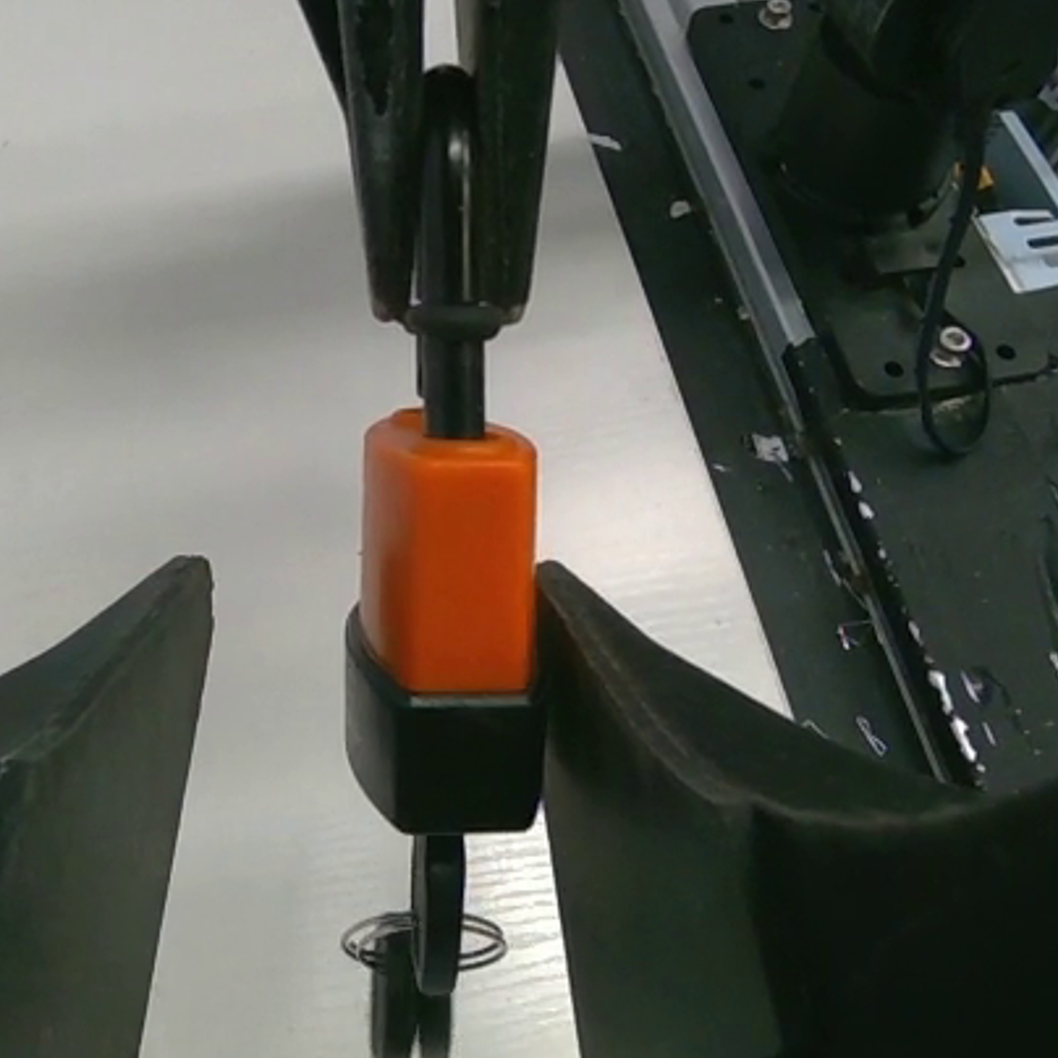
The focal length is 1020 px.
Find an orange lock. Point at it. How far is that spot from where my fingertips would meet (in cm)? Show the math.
Where the fingertips would meet: at (359, 580), depth ≈ 14.9 cm
Orange lock: at (446, 504), depth ≈ 10.6 cm
Ahead = object depth - fingertip depth = 10.6 - 14.9 = -4.3 cm
Right of the fingertips ≈ 1.0 cm
Down from the fingertips ≈ -1.3 cm
Distance = √(ahead² + right² + down²) = √((-4.3)² + 1.0² + (-1.3)²) = 4.6 cm
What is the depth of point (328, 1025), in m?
0.265
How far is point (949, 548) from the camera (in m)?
0.321
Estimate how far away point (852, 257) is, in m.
0.365
